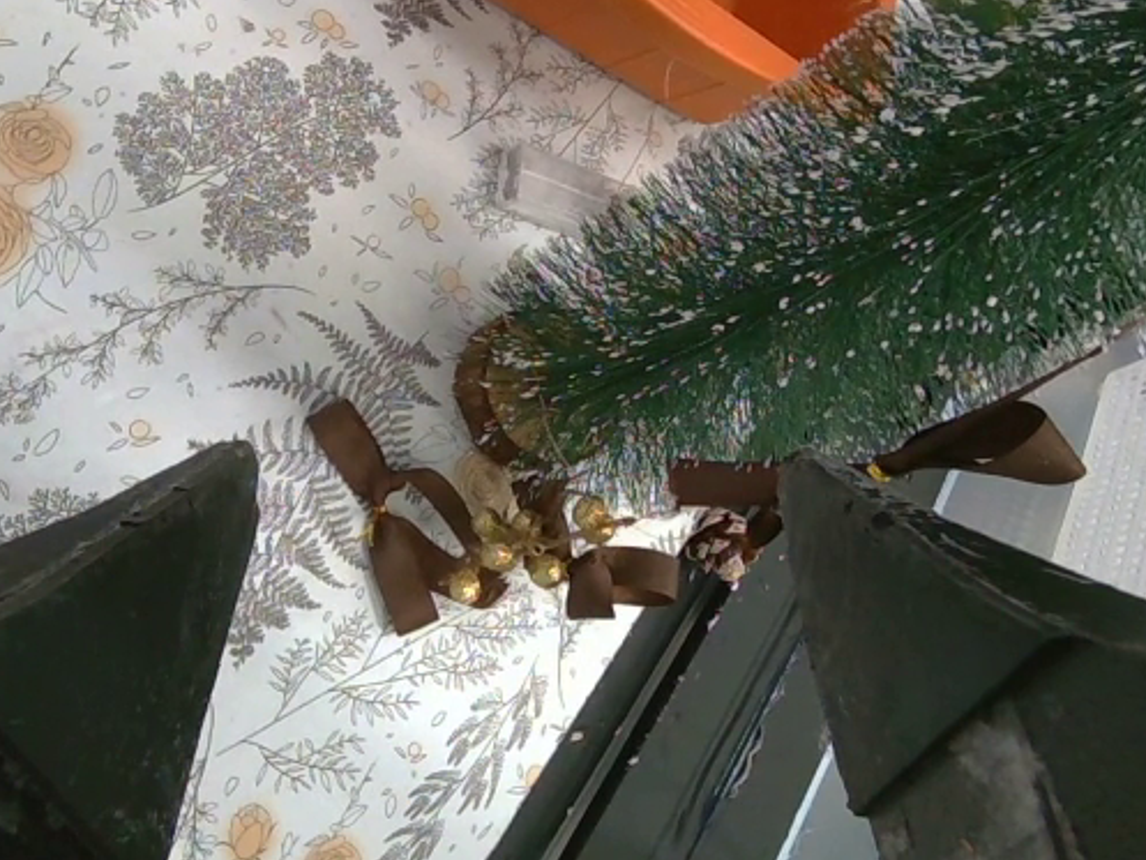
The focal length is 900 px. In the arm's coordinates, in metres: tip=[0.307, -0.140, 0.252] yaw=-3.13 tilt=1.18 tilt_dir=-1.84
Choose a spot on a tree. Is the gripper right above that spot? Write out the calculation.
Tree: at (994, 176)
Where the gripper would land: (168, 517)
Offset right in the image ≈ 0.084 m
Offset up in the image ≈ 0.058 m
Image right, in the arm's axes = (cos(yaw), sin(yaw)) = (cos(-3.13), sin(-3.13)) = (-1.000, -0.012)
Image up, in the arm's axes = (-sin(yaw), cos(yaw)) = (0.012, -1.000)
Move = offset right * image right + offset up * image up = 0.084 * (-1.000, -0.012) + 0.058 * (0.012, -1.000) = (-0.083, -0.059) m
Target = tip + move = (0.307, -0.140) + (-0.083, -0.059) = (0.224, -0.199) m
Distance to move = sqrt((-0.083)^2 + (-0.059)^2) = 0.102 m
Lined up (within 0.02 m)? 0.102 >= 0.02, so no
